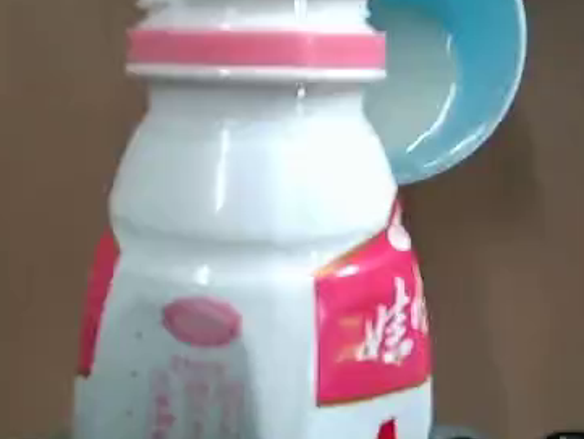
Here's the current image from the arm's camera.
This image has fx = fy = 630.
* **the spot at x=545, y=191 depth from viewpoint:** 9.1 inches
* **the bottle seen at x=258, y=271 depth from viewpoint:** 3.3 inches
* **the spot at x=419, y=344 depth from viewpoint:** 3.7 inches
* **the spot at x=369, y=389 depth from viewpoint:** 3.5 inches
